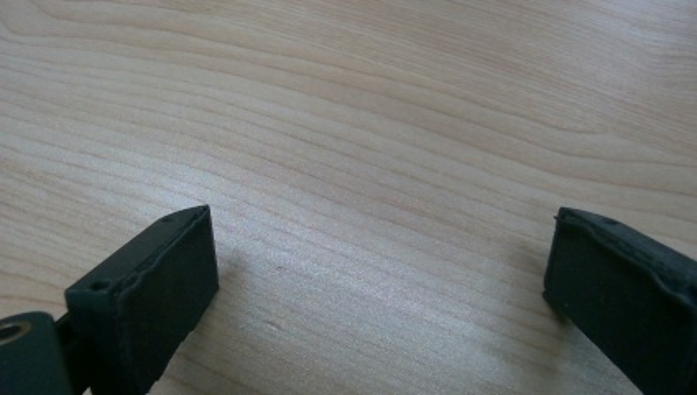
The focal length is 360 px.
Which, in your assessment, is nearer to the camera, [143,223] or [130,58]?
[143,223]

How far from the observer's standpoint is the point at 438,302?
0.327 feet

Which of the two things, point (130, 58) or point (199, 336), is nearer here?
point (199, 336)

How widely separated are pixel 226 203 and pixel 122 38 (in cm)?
9.0

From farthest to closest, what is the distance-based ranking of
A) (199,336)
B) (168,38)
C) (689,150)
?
(168,38) → (689,150) → (199,336)

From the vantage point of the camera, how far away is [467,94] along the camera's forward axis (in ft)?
0.43

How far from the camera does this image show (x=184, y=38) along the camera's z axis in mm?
143

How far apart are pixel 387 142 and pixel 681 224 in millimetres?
94

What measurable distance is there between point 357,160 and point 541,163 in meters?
0.06

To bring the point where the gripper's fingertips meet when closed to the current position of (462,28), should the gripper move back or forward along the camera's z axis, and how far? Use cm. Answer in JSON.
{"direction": "forward", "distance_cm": 3.1}

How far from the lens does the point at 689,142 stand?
121 millimetres

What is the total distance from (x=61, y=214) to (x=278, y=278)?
72 millimetres

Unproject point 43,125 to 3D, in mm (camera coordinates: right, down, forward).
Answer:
(-107, -25, 125)

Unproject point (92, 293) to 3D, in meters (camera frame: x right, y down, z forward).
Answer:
(-0.038, 0.015, 0.053)

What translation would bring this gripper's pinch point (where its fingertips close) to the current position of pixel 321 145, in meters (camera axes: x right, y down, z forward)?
(-0.018, -0.024, 0.009)

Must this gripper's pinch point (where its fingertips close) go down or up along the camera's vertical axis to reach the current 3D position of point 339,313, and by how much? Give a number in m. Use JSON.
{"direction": "down", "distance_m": 0.025}

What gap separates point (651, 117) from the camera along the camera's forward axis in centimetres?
12.5

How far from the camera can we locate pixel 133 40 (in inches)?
5.62

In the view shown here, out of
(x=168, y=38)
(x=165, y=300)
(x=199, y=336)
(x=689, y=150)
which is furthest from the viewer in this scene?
(x=168, y=38)

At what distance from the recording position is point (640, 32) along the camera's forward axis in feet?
0.46

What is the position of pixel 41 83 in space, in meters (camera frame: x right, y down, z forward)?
(-0.115, -0.043, 0.133)

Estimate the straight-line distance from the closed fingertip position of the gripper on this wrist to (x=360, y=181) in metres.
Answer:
0.01

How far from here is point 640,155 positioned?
11.9 centimetres

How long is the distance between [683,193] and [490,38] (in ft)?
0.28

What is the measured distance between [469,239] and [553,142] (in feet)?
0.16

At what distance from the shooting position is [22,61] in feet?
0.45

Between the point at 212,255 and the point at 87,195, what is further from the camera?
the point at 87,195
